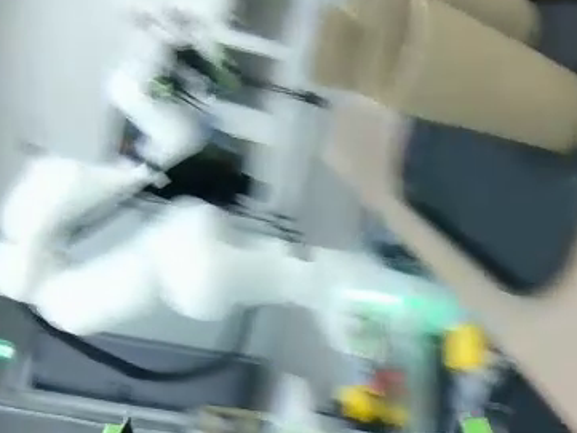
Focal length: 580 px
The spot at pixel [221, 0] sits 442 cm from the camera.
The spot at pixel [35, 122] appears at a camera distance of 442 cm.
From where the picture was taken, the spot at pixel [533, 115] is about 39 cm away.
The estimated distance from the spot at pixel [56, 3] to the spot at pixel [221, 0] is 133 cm.
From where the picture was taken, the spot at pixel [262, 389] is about 475 cm away.
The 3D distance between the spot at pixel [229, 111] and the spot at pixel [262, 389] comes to 233 cm.
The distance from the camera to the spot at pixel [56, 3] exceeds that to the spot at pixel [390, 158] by 346 cm.
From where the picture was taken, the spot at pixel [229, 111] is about 465 cm away.
